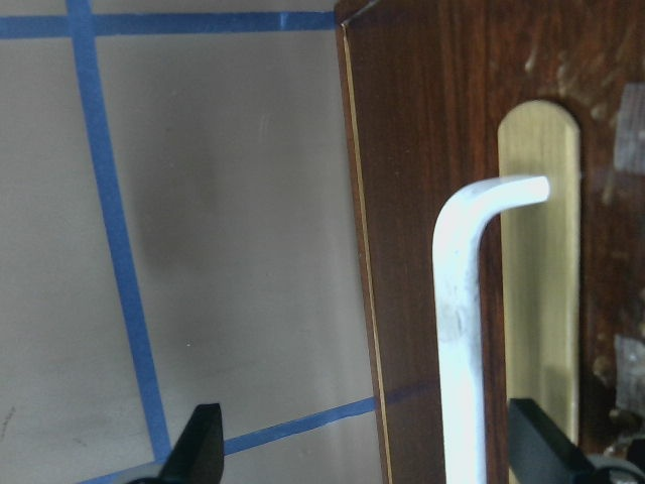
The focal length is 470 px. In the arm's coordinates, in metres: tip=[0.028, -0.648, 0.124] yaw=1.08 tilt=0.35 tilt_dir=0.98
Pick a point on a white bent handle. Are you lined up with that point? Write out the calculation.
White bent handle: at (459, 323)
Where the gripper would land: (275, 312)
Error right in the image: about 0.017 m
Error up in the image: about 0.038 m (measured in the arm's xy plane; from this camera angle, the point appears below the landing spot)
Image right, in the arm's axes = (cos(yaw), sin(yaw)) = (cos(1.08), sin(1.08)) = (0.471, 0.882)
Image up, in the arm's axes = (-sin(yaw), cos(yaw)) = (-0.882, 0.471)
Move = error right * image right + error up * image up = 0.017 * (0.471, 0.882) + 0.038 * (-0.882, 0.471) = (-0.026, 0.033) m
New position = tip + move = (0.028, -0.648) + (-0.026, 0.033) = (0.002, -0.615) m
Distance to move = sqrt((-0.026)^2 + 0.033^2) = 0.042 m
Lined up (within 0.02 m)? 0.042 >= 0.02, so no
